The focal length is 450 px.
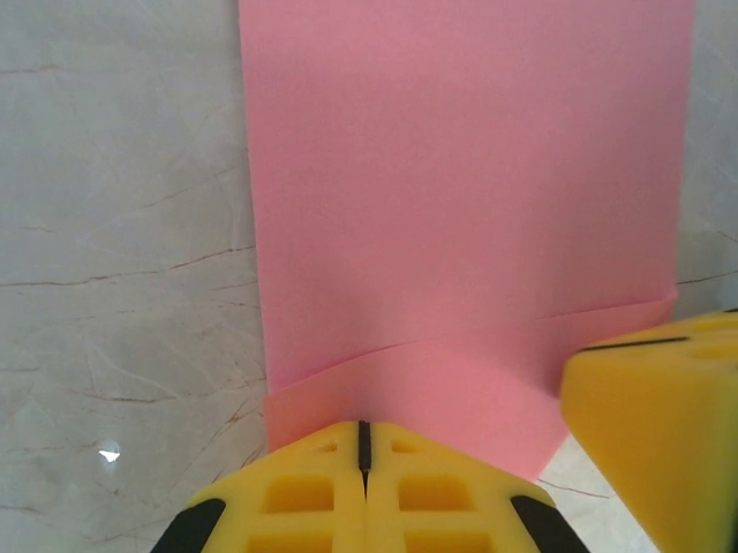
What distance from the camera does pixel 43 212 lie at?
0.246 feet

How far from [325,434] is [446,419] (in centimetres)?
2.9

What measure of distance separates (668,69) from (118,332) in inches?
4.90

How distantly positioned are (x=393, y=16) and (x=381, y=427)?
7.7 centimetres

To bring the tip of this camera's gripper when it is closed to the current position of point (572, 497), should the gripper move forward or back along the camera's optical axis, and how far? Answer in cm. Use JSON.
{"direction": "forward", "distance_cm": 1.8}

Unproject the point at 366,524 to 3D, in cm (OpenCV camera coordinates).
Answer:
(0.0, 3.2, 5.8)

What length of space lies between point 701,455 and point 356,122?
0.251ft

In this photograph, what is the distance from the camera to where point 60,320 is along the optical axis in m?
0.078

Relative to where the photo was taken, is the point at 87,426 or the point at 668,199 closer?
the point at 87,426

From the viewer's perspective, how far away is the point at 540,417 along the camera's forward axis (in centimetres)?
10.3

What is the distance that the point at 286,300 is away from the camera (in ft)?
0.284

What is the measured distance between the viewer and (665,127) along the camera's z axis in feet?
0.326

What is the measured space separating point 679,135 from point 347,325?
0.086 meters

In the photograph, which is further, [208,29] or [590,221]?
[590,221]

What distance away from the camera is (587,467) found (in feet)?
0.360

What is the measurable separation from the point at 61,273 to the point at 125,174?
20 millimetres

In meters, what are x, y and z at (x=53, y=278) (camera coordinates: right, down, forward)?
(-0.053, 0.000, 0.077)

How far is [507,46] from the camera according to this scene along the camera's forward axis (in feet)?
0.290

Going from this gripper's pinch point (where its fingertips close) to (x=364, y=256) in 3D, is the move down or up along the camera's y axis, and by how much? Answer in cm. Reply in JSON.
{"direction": "up", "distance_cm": 3.9}

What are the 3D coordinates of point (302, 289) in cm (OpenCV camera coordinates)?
(-1.1, 0.2, 8.7)

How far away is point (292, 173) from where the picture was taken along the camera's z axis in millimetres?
83

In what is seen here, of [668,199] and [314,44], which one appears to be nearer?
[314,44]

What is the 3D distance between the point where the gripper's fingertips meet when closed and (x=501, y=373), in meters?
0.033

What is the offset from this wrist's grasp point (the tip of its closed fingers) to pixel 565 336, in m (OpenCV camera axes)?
(0.045, -0.022, 0.008)

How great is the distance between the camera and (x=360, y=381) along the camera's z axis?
0.091 meters
